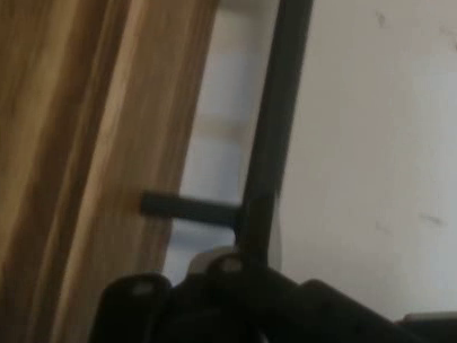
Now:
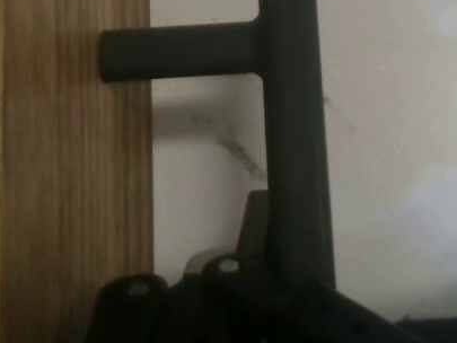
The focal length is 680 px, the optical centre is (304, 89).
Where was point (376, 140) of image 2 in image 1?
out of view
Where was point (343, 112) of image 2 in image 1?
out of view
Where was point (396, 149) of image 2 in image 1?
out of view
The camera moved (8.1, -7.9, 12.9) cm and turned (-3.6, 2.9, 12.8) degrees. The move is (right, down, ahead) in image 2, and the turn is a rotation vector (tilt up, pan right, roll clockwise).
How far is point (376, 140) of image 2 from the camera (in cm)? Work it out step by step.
In image 1: out of view, so can't triangulate
Depth ≈ 23.4 cm
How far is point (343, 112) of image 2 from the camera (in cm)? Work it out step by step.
In image 1: out of view, so can't triangulate
Depth ≈ 23.6 cm
